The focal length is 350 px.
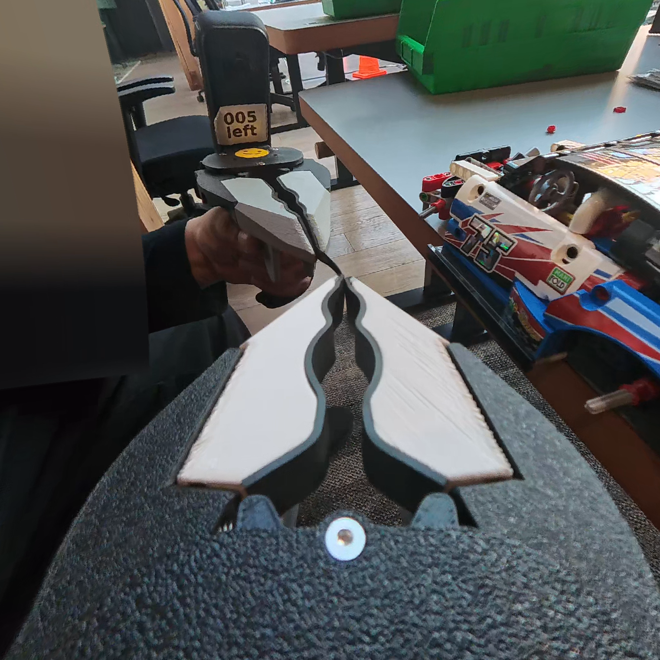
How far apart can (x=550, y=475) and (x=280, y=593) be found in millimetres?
50

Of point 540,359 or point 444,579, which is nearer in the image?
point 444,579

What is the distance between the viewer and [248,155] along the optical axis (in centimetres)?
26.3

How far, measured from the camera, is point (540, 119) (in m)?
0.36

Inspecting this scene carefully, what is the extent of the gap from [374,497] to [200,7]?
4.24m

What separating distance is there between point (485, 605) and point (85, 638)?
0.05 meters

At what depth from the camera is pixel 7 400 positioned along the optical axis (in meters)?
0.32

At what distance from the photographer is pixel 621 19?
404 mm

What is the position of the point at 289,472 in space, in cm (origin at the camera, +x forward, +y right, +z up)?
(6.9, -0.7, -2.7)

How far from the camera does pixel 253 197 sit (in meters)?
0.21

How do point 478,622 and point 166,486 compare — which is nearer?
point 478,622

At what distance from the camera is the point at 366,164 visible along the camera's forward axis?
1.102 ft

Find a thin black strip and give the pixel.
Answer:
[328,263]

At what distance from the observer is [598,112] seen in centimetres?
35.4

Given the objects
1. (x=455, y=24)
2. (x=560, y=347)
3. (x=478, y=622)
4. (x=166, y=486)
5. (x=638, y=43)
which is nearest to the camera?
(x=478, y=622)

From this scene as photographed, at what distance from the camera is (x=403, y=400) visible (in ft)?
0.26

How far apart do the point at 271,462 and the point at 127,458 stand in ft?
0.09

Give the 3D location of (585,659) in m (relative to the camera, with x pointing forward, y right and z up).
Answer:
(0.041, 0.030, -0.039)
